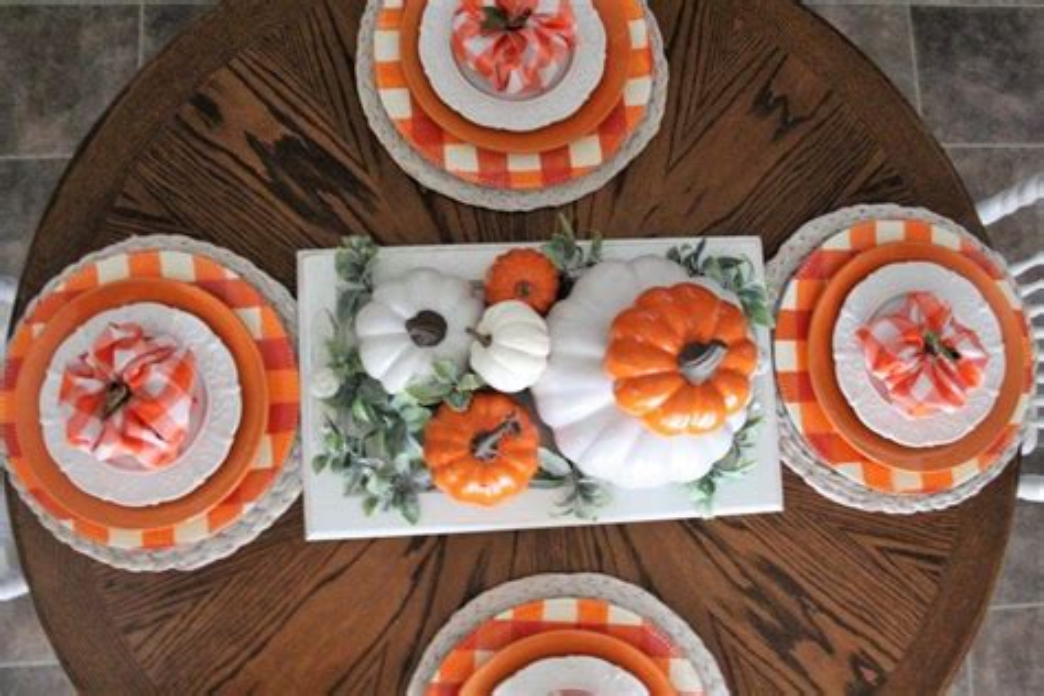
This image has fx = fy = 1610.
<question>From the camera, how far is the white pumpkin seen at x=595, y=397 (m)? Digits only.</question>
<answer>1.59</answer>
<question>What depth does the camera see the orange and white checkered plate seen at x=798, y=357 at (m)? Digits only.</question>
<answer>1.82</answer>
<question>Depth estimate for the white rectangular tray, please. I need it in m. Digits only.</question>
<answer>1.75</answer>
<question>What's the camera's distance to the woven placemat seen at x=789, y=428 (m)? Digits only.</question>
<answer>1.81</answer>
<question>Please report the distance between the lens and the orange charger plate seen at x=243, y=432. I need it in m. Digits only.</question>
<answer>1.74</answer>
